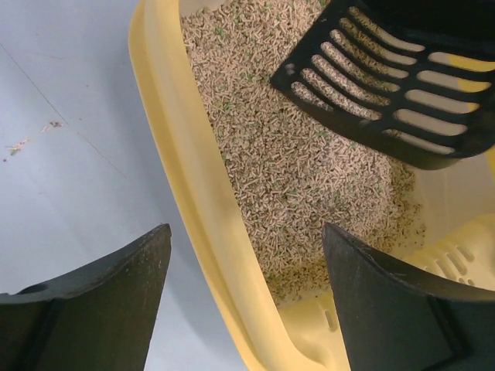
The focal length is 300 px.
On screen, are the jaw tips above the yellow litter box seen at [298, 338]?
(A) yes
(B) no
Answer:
(A) yes
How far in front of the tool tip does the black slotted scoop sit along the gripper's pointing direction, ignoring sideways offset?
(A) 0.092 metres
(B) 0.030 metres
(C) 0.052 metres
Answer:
(A) 0.092 metres
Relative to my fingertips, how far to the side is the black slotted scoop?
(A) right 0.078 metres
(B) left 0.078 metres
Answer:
(A) right 0.078 metres
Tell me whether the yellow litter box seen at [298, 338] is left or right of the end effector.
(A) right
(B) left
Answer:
(A) right
